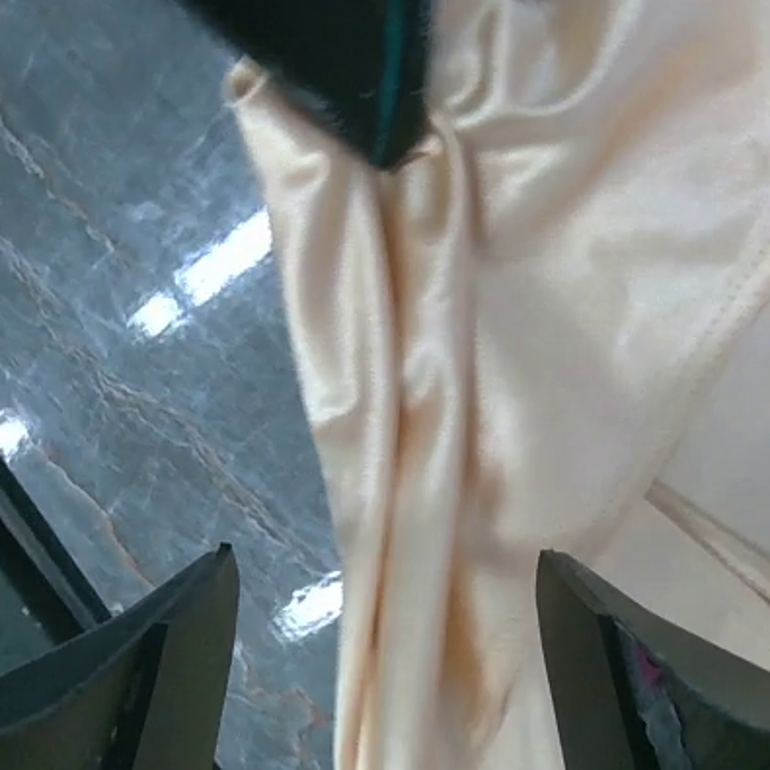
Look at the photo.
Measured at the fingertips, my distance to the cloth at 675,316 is 10.0 cm.
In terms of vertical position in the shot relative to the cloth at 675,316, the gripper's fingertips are further down.
